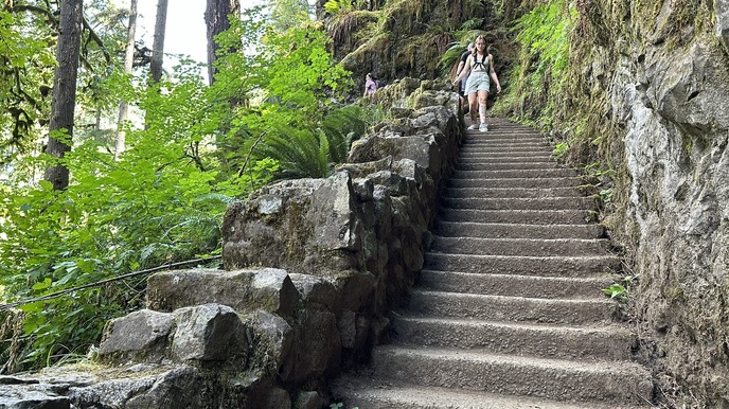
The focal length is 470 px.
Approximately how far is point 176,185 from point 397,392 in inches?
107

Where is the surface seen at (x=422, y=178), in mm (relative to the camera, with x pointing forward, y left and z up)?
(5112, -623, 282)

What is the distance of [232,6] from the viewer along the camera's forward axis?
959 cm

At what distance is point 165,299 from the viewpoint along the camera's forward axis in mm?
2706

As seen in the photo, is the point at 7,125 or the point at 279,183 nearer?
the point at 279,183

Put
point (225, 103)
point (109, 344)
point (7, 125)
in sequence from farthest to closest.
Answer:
point (7, 125), point (225, 103), point (109, 344)

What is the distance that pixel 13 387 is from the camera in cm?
148

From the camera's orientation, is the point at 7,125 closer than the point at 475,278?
No

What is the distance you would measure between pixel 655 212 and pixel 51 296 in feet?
13.9

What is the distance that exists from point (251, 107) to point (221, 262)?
16.5 feet

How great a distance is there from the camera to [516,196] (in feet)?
19.8

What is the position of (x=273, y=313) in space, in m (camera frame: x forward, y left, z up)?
(2.46, 0.48, -0.57)

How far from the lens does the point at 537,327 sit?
11.5 feet

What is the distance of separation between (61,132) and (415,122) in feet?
14.5

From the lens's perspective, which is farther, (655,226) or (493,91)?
(493,91)

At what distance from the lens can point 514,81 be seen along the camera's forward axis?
12182 millimetres

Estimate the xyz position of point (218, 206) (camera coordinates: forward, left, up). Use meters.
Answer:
(4.49, 1.41, -0.02)

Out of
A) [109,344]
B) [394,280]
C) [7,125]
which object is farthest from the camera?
[7,125]

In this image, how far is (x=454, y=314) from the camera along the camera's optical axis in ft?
12.7

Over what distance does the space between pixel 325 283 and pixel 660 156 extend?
2.41 meters

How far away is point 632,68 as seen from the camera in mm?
3770

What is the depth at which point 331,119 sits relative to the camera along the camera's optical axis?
8004mm

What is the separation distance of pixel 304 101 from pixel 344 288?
16.1ft
